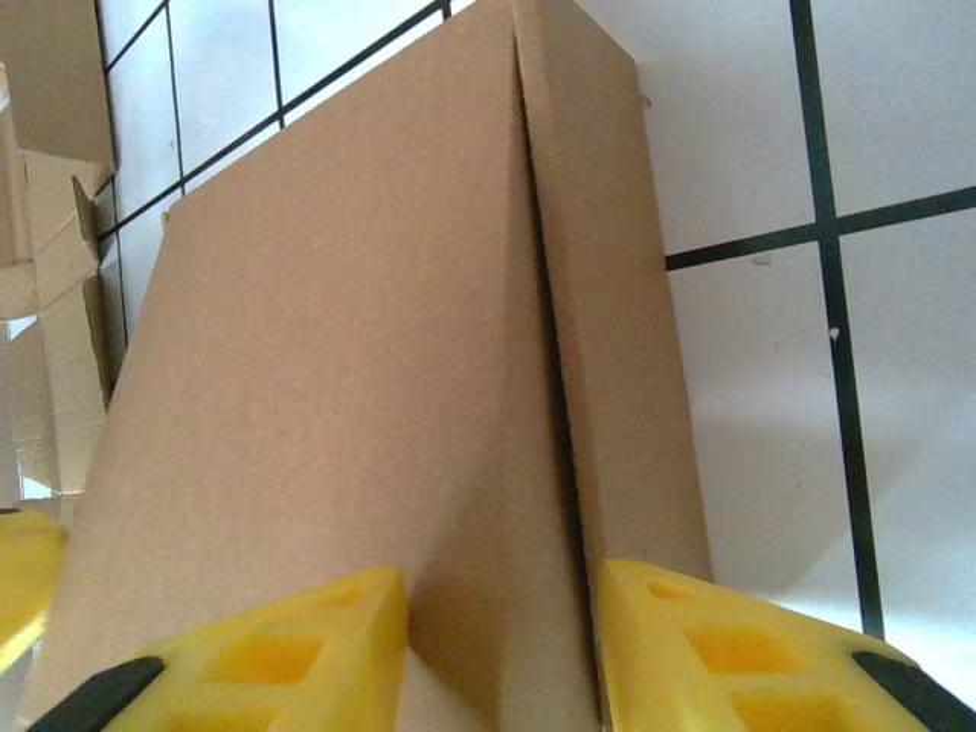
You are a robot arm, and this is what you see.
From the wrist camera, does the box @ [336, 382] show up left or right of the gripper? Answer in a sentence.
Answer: In this image, the box @ [336, 382] sits on the gripper's left.
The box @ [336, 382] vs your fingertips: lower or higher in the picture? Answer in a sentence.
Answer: The box @ [336, 382] is higher in the picture.
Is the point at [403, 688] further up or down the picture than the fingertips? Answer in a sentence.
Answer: In the picture, the point at [403, 688] appears further down.
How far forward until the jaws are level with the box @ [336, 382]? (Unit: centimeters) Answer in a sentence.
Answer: Along the tool axis, the box @ [336, 382] sits beyond the tool tip by 3.7 cm.
